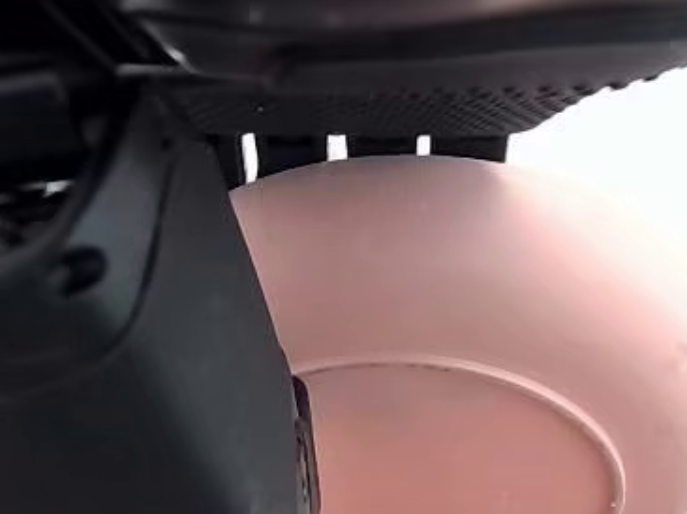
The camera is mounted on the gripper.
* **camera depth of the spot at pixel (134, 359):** 5.8 cm.
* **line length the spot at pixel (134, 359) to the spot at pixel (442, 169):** 6.7 cm.
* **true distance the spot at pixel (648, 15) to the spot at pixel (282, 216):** 7.1 cm.
